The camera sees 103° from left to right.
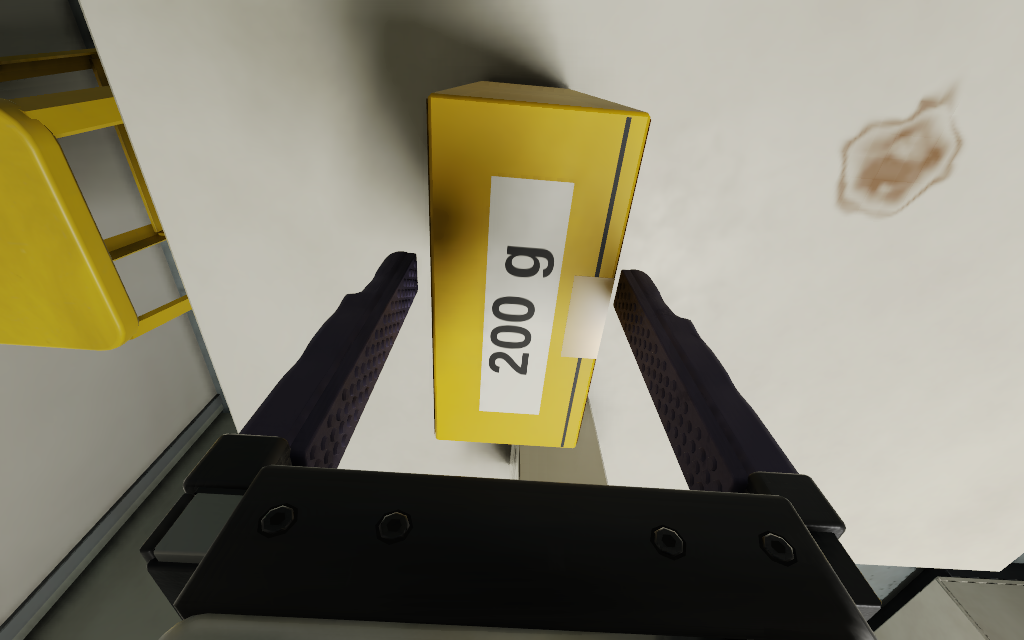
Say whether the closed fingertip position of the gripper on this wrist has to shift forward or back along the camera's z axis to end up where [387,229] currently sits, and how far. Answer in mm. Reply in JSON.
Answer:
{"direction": "forward", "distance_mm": 156}

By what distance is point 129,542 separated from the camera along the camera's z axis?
102.5cm

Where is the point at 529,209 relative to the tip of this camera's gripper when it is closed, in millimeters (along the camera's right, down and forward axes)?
(3, -17, -45)

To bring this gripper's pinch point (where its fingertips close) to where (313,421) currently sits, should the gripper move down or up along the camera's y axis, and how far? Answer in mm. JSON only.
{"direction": "down", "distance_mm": 37}

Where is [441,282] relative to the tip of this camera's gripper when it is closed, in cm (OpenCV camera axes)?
(-2.6, 0.4, -3.1)

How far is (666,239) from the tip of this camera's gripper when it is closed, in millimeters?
204

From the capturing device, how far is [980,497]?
19.14 inches

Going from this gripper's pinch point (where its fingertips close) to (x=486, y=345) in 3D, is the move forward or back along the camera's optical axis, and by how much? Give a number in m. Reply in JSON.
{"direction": "back", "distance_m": 0.019}

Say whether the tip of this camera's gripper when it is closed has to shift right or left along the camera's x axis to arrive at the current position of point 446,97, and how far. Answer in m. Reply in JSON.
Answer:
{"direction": "left", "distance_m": 0.020}

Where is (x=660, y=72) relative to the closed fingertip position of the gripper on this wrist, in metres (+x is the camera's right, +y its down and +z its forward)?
(0.094, -0.145, 0.100)

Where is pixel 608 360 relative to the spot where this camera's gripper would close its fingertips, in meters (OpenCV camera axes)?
(0.088, 0.055, 0.220)

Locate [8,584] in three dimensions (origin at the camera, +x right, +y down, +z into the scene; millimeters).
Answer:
(-994, 522, 812)

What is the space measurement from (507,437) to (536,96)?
0.130 m

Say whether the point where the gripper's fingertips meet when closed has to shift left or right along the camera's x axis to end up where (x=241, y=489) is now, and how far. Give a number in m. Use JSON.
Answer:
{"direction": "left", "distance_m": 0.046}

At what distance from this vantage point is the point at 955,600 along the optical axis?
170.4 cm

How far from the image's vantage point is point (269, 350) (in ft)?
1.261

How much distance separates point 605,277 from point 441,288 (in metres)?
0.054

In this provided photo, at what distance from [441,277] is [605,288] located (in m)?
0.054

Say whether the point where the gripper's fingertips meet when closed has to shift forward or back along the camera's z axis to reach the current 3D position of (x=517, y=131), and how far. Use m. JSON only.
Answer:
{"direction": "back", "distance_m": 0.055}

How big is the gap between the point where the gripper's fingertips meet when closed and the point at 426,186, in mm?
174
